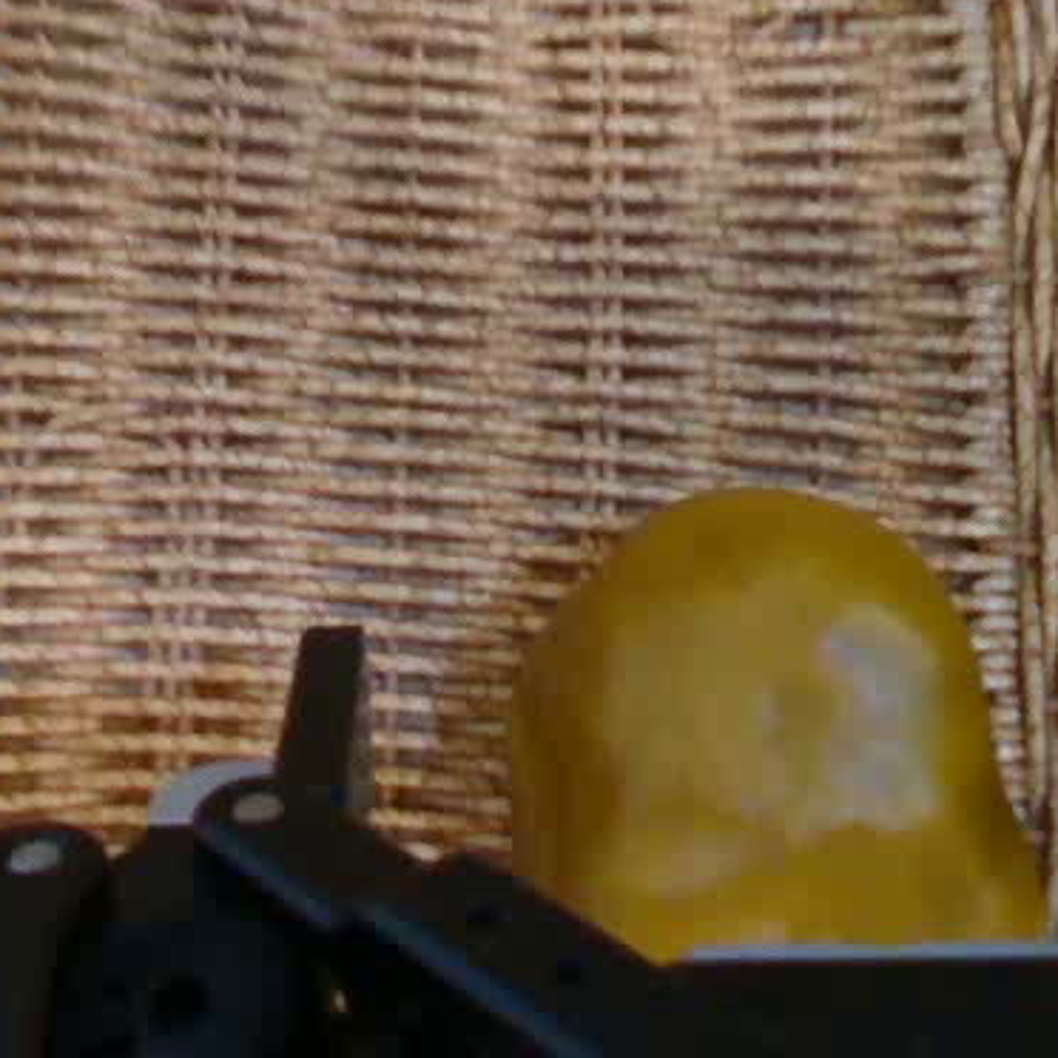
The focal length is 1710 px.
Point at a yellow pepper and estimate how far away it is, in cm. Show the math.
Position in the image: (752, 752)
Opposite edges: (513, 737), (985, 708)
Size in the image = √((985 - 513)² + (737 - 708)²) = 473 px
True size ≈ 5.7 cm
Distance = focal length × true size / size in the image = 1710 × 5.7 / 473 = 20.6 cm
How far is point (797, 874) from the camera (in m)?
0.194
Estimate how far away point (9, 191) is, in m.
0.265
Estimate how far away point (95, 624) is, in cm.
25.3
